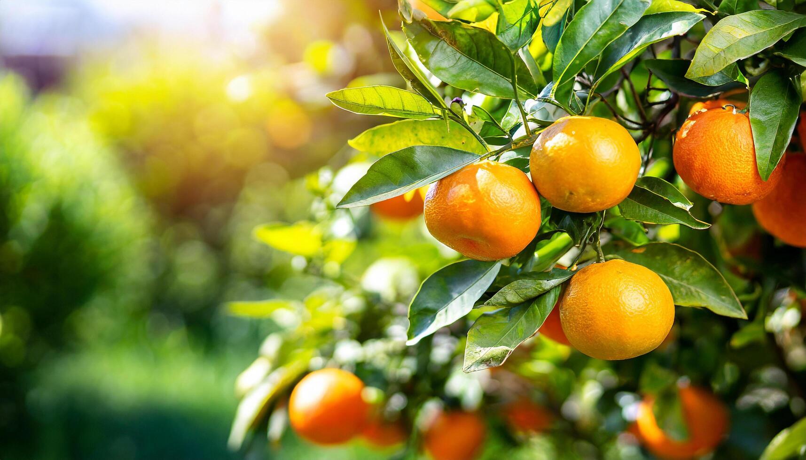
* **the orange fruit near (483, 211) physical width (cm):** 5.7
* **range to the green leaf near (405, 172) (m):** 0.399
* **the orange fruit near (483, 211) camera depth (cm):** 37.6
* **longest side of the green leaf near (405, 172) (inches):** 3.0
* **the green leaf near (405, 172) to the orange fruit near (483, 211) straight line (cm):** 4.9
